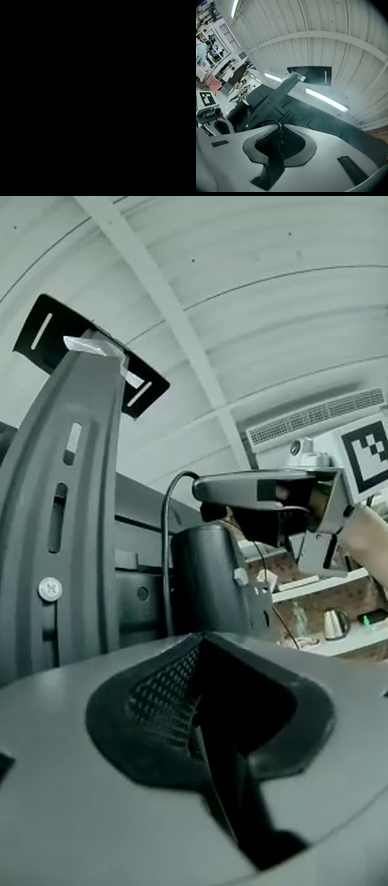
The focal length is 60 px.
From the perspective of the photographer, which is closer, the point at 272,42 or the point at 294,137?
the point at 294,137

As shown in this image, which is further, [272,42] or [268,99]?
[272,42]

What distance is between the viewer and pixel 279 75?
257.0 centimetres

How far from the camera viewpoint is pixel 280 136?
3.81 inches

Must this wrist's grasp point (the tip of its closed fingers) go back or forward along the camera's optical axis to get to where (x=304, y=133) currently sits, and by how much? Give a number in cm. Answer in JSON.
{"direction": "back", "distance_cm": 3.0}

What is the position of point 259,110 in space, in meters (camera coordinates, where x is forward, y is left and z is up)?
(0.181, 0.117, -0.055)

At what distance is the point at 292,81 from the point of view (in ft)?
0.734

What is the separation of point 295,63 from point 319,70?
1617 millimetres

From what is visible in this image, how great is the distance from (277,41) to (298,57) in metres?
0.752

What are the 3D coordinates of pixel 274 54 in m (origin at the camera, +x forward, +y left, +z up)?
(1.686, 0.572, 1.489)

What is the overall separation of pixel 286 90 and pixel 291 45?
1616 mm

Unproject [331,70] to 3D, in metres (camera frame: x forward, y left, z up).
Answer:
(0.222, -0.174, 0.108)

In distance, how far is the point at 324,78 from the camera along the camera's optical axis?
0.901 ft

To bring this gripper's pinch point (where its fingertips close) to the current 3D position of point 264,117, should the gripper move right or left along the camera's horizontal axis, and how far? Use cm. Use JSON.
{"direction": "left", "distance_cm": 5.4}

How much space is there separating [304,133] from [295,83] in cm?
17.8

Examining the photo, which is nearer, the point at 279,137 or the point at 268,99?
the point at 279,137

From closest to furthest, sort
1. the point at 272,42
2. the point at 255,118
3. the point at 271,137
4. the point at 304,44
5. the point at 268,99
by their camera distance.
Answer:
the point at 271,137 → the point at 255,118 → the point at 268,99 → the point at 304,44 → the point at 272,42

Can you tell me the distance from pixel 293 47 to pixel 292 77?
151.5cm

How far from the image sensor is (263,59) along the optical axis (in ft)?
7.132

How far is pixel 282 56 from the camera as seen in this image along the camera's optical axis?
1633 millimetres

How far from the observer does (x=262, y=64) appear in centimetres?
256.2

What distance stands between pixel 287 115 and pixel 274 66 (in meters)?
2.569

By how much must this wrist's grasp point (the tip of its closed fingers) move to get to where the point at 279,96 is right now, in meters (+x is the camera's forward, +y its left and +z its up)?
(0.088, 0.013, 0.048)

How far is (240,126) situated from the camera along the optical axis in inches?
6.43

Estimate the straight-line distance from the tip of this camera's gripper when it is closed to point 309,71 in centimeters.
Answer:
27.5

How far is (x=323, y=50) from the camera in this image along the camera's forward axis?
0.959 metres

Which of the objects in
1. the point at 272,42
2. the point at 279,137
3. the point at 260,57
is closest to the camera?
the point at 279,137
